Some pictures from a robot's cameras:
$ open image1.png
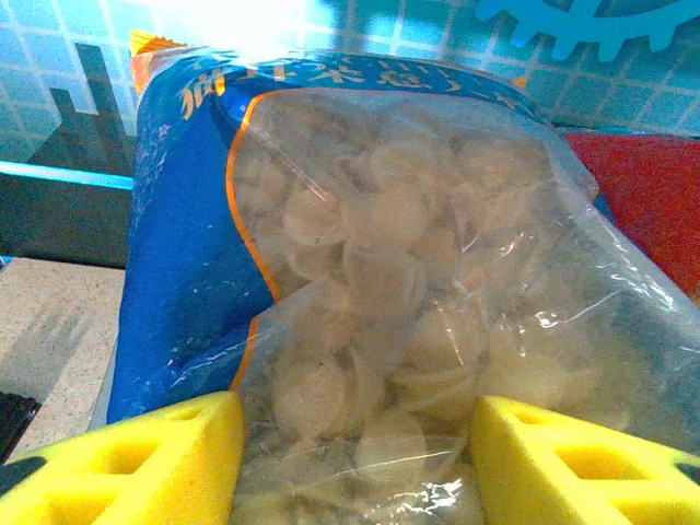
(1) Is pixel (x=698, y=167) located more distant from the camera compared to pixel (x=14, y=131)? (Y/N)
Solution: N.
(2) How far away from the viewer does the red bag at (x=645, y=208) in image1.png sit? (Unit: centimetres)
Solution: That's 15.9 centimetres.
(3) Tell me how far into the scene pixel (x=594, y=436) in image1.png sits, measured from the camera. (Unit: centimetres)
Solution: Close to 6.9 centimetres.
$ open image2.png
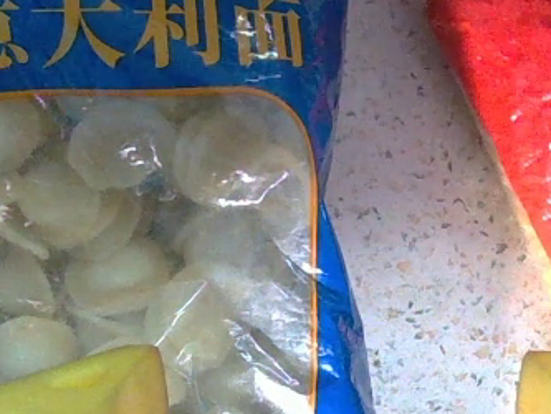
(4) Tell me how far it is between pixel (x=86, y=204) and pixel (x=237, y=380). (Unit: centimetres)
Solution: Approximately 4.9 centimetres.
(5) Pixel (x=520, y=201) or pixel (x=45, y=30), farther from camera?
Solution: Pixel (x=520, y=201) is more distant.
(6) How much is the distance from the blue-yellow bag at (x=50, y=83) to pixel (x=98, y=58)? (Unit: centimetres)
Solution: Best guess: 1.0 centimetres.
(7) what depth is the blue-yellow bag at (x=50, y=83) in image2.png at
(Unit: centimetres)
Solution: Depth: 12.4 centimetres.
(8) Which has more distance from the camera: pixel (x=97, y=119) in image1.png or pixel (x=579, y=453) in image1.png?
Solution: That would be pixel (x=97, y=119) in image1.png.
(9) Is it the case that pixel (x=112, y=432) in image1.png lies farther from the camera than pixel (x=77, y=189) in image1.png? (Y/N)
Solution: N.
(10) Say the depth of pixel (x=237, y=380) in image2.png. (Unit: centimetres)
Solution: 14.3 centimetres or so.
